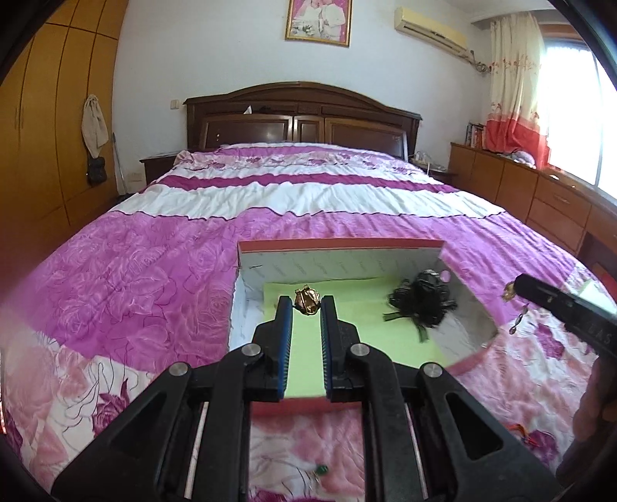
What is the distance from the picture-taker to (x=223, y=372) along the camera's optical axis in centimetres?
6.0

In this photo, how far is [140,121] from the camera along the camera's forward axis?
5.093 feet

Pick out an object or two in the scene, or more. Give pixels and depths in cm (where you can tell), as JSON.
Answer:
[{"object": "flowered bedspread", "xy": [127, 278], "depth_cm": 28.1}, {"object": "dark wooden headboard", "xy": [301, 116], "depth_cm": 169.3}, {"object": "small green bead", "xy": [321, 469]}, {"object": "black ribbon ornament", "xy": [422, 303], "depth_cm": 26.3}, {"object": "open red box", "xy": [339, 243], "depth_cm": 26.9}]

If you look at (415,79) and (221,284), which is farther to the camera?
(415,79)

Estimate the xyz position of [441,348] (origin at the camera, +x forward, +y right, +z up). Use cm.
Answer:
(22.4, 16.0, -11.9)

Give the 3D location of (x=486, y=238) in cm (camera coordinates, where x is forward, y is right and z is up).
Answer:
(49.8, 48.7, 1.9)

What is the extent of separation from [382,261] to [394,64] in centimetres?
219.8

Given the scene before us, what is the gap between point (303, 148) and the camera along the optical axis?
4.777 feet

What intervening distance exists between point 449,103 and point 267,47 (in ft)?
5.945

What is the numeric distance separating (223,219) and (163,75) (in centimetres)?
198.5

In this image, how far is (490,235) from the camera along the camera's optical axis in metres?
0.514

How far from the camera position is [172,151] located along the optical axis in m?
1.750

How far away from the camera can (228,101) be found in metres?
1.593

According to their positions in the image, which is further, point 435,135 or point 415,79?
point 435,135

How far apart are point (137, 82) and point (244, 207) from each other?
6.920 ft

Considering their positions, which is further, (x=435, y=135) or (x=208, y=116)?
(x=435, y=135)

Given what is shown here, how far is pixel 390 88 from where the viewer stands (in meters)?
1.672

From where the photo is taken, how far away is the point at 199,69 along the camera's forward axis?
4.710 ft
